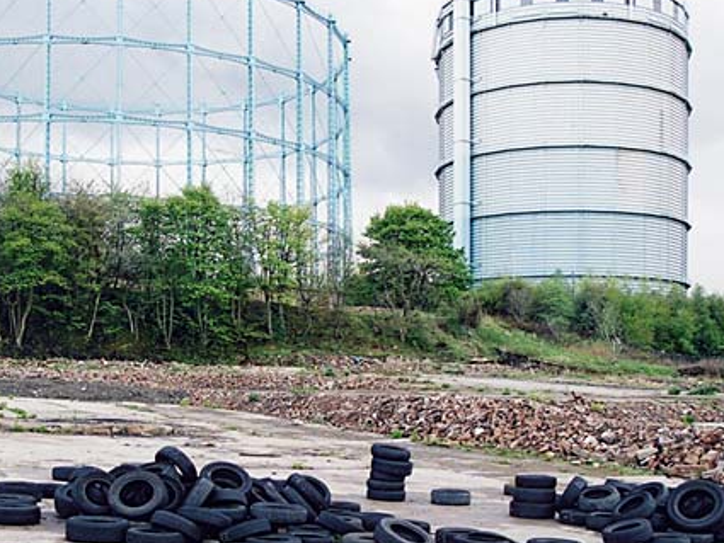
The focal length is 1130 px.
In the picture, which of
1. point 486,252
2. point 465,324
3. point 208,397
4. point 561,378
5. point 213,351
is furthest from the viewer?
point 486,252

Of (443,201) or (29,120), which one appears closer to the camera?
(29,120)

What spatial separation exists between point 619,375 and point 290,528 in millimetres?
41112

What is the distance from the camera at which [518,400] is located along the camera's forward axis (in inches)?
721

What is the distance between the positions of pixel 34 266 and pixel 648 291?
36.1m

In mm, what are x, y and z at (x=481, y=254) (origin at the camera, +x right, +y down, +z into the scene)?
(7289, -1042, 69580)

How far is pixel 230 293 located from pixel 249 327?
1933 mm

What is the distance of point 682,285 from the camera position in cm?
7012

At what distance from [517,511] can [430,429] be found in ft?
25.2

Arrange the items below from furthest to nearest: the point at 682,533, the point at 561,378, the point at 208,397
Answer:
the point at 561,378 > the point at 208,397 > the point at 682,533

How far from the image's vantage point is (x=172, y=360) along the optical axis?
46.7m

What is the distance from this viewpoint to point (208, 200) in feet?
171

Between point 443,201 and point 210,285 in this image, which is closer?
point 210,285

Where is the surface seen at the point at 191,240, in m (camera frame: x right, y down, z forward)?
(-7.64, -1.37, 50.49)

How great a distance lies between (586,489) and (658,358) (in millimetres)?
55385

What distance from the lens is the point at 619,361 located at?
180 ft

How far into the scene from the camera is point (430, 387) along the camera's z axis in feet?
98.0

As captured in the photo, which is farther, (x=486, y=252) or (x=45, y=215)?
(x=486, y=252)

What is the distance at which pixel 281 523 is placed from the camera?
690 cm

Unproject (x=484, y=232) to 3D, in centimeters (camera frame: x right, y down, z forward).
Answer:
(741, -237, 6877)

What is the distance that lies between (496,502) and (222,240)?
140 feet

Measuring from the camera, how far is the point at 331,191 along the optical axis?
64099mm

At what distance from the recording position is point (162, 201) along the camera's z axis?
51.0m
